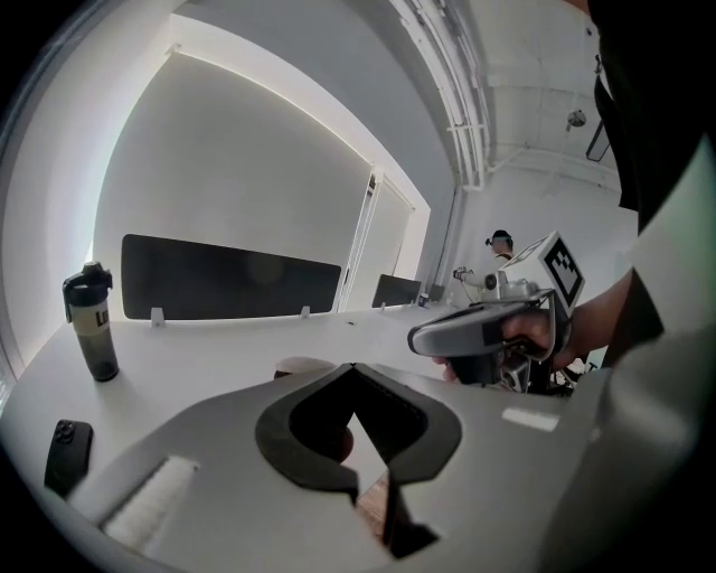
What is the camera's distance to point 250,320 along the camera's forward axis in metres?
0.558

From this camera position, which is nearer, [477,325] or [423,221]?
[477,325]

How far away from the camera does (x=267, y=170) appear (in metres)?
0.608

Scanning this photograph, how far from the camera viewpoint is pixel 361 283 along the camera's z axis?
1436 millimetres

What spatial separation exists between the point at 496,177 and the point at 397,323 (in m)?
3.858

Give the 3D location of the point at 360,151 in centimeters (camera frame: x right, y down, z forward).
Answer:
(3.1, -90.4, 98.4)

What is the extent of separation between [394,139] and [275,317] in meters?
1.424

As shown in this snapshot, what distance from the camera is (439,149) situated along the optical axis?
69.54 inches

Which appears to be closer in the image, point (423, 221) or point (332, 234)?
point (332, 234)

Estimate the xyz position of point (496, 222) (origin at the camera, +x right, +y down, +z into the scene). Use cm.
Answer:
(263.7, -116.9, 255.8)

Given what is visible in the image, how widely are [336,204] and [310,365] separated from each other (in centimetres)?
89.7

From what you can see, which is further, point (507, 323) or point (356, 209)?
point (356, 209)

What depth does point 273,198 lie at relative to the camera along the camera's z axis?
668 mm

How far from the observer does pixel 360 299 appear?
148.5 cm

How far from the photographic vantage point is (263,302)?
22.36 inches

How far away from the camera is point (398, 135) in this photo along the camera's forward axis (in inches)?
41.93

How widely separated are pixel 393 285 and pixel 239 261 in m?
1.011
